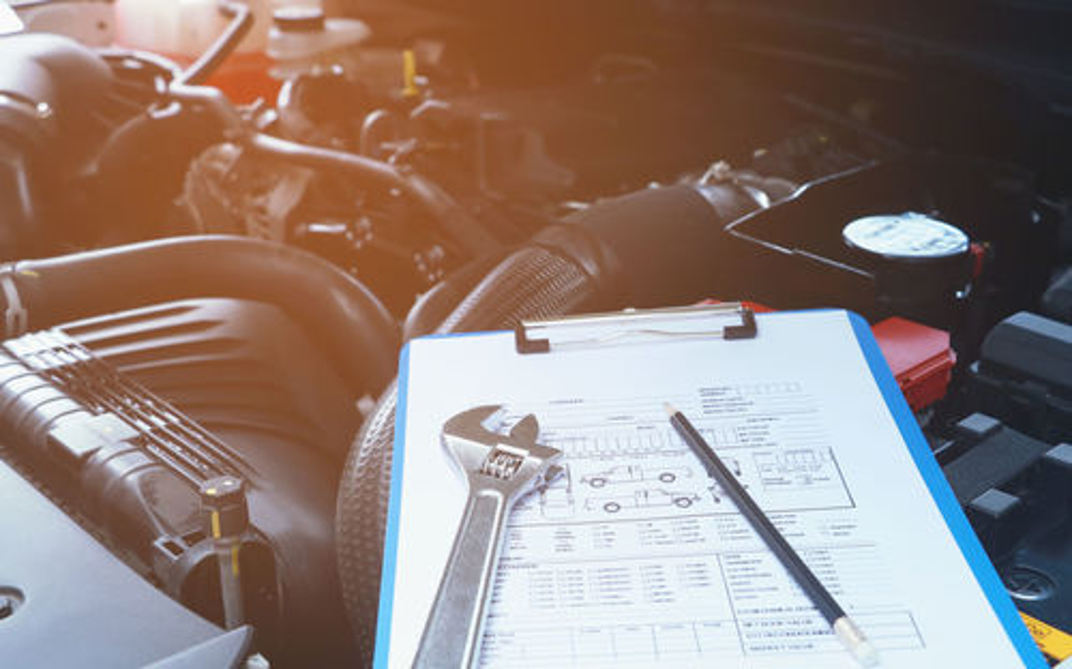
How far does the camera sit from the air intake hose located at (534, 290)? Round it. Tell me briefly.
Roughly 97 cm from the viewpoint.
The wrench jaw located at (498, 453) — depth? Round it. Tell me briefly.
That's 68 cm.
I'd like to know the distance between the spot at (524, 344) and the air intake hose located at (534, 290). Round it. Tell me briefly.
It comes to 23 cm.
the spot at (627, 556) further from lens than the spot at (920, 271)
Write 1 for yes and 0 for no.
0
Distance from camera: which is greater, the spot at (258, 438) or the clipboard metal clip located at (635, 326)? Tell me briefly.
The spot at (258, 438), by depth.
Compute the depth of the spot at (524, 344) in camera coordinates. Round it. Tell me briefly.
Close to 75 cm.
